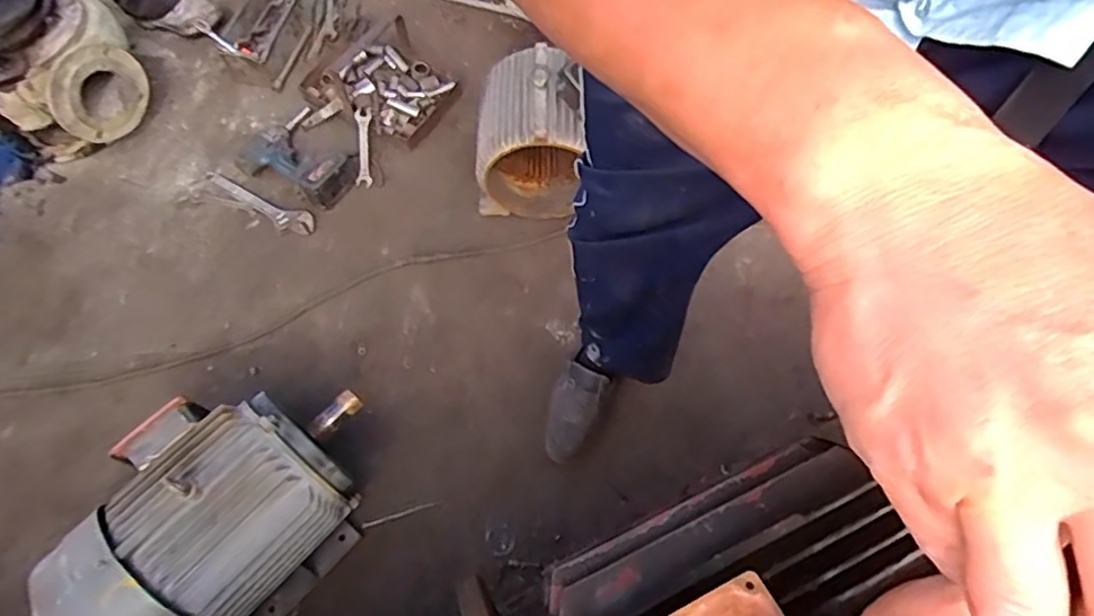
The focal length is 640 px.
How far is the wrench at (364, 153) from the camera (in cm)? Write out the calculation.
Edge pixels: (362, 108), (363, 185)
Real size parallel to the image plane ≈ 17.1 cm
Size in the image = √((363 - 362)² + (185 - 108)²) = 77 px
Distance from the camera = focal length · real size / size in the image = 640 · 17.1 / 77 = 142.1 cm
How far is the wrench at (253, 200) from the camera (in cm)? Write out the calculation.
Edge pixels: (206, 177), (316, 224)
Real size parallel to the image plane ≈ 26.2 cm
Size in the image = √((316 - 206)² + (224 - 177)²) = 120 px
Distance from the camera = focal length · real size / size in the image = 640 · 26.2 / 120 = 139.7 cm
